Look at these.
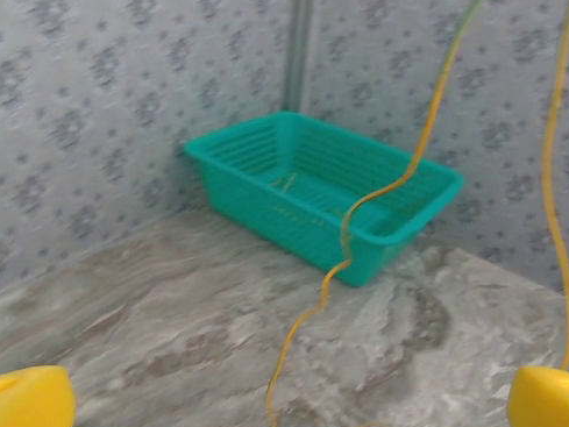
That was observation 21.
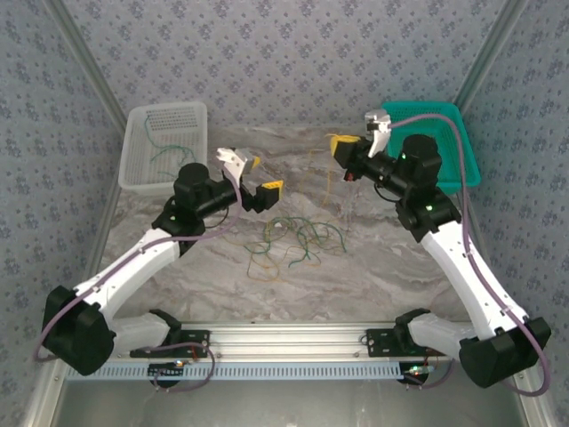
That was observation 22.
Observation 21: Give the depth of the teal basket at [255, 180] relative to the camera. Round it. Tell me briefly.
That's 59 cm.
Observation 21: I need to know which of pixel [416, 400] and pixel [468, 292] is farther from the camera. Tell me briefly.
The more distant is pixel [468, 292].
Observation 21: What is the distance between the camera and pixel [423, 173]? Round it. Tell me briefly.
Depth: 70 cm.
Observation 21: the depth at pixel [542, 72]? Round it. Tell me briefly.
61 cm from the camera.
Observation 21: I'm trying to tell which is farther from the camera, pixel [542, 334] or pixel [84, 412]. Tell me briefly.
That would be pixel [542, 334].
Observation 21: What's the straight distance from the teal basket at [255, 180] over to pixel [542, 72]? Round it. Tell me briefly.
Roughly 41 cm in a straight line.
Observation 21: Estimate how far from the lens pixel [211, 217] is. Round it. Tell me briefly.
It's about 70 cm away.
